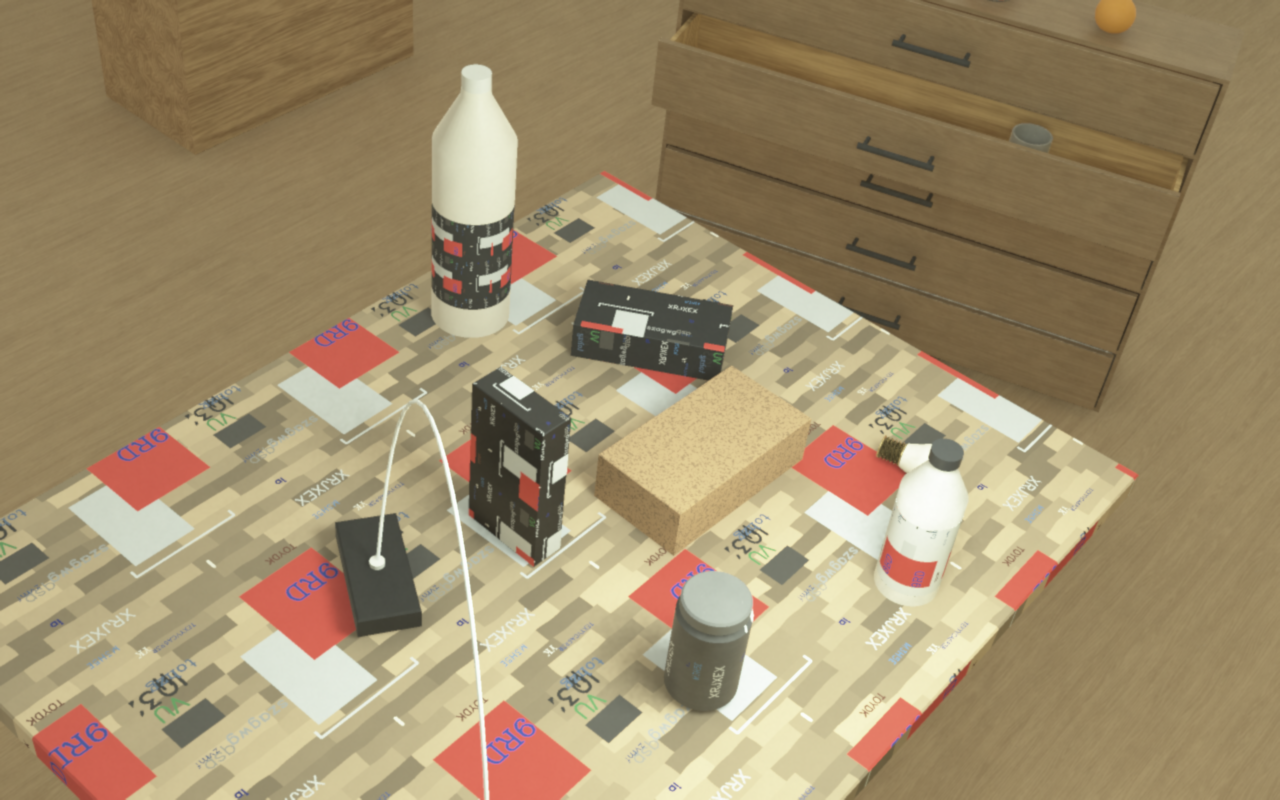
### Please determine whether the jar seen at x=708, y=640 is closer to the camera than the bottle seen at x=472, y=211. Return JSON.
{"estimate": true}

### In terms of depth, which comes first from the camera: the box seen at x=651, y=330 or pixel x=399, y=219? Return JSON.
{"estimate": "box seen at x=651, y=330"}

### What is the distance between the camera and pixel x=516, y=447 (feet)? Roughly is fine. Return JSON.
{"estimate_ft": 5}

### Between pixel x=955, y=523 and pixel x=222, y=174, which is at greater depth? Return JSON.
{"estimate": "pixel x=222, y=174"}

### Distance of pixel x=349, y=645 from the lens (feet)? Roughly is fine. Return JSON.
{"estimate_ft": 5}

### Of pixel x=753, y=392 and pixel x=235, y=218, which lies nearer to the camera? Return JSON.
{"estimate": "pixel x=753, y=392"}

